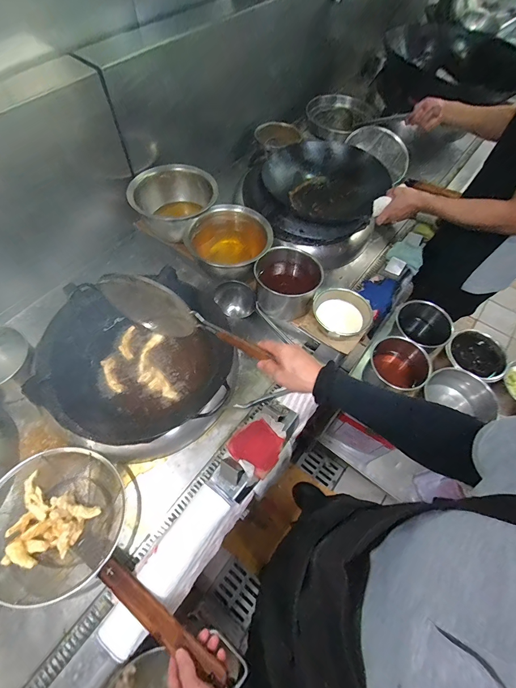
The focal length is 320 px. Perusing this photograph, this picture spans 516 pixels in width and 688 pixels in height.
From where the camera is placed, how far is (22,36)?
923 millimetres

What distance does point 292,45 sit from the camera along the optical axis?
1249mm

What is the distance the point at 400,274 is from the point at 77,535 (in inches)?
45.35

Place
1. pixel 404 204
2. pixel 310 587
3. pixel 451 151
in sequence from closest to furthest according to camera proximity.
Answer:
pixel 310 587, pixel 404 204, pixel 451 151

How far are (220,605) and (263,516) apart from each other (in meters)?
0.351

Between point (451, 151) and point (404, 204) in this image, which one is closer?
point (404, 204)

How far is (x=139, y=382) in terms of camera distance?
2.682 feet

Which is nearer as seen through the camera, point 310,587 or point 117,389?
point 310,587

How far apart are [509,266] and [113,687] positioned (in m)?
1.475

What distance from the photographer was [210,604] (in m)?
1.211

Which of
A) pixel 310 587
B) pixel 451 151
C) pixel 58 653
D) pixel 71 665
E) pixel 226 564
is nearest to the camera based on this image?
pixel 310 587

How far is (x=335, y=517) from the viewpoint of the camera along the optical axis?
0.683 m

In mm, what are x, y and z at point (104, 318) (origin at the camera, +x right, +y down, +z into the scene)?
(-433, -71, 900)

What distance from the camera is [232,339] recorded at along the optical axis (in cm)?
65.9

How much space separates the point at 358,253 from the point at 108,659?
1.300 m

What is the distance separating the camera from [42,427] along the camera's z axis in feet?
2.781

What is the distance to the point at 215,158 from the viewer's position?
1.567 metres

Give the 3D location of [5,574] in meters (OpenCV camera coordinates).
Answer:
(-0.550, 0.502, 0.697)

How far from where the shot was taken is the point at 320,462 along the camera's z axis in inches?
58.76

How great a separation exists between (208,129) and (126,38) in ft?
1.596

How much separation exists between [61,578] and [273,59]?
1.785 metres

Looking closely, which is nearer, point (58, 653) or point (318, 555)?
point (318, 555)

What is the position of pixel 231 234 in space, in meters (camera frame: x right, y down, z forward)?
(-0.087, -0.354, 1.039)
